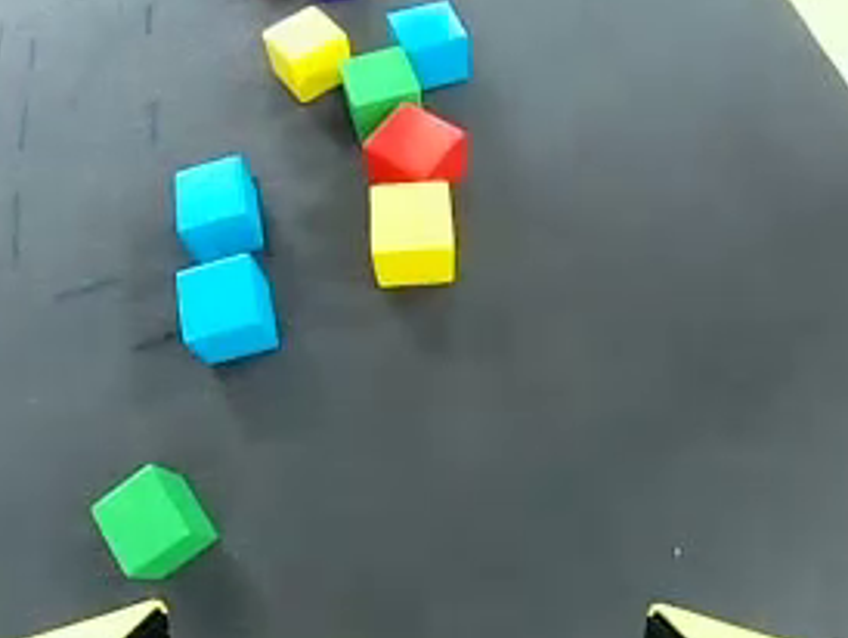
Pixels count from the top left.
Across, is the yellow cube at (x=413, y=230) bigger than 1cm? Answer yes or no. yes
Quick one: depth of the light blue plastic cube at (x=431, y=35) in centimeters? Just the number. 26.5
